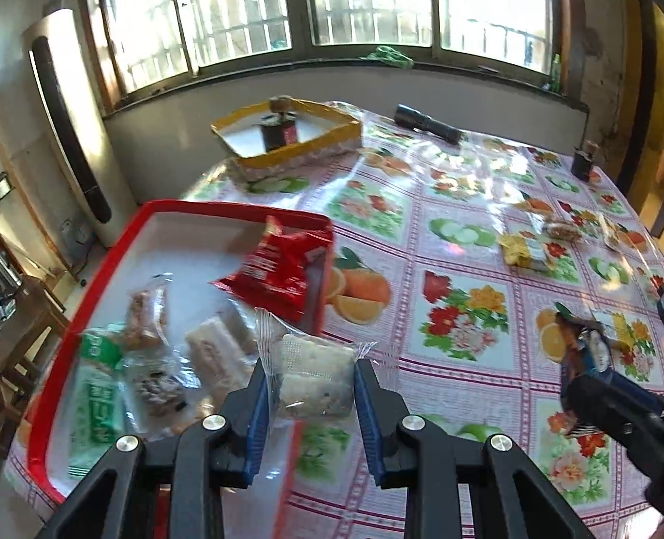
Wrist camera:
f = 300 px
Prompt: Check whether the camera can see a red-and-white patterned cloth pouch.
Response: No

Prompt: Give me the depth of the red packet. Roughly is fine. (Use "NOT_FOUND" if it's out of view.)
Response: 0.21 m

